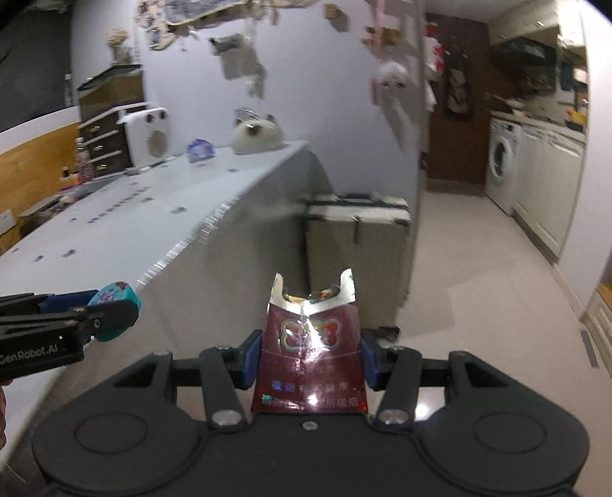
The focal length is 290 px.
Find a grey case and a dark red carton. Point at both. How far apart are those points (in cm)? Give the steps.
Grey case: at (359, 228), depth: about 88.5 cm
Dark red carton: at (311, 352), depth: about 12.3 cm
Gap across the image: about 21.6 cm
Depth gap = 88.5 - 12.3 = 76.2 cm
Distance = sqrt(gap across the image^2 + depth gap^2) = sqrt(21.6^2 + 76.2^2) = 79.2 cm
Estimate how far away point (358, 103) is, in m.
0.870
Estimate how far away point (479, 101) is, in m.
2.215
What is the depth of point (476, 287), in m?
1.346
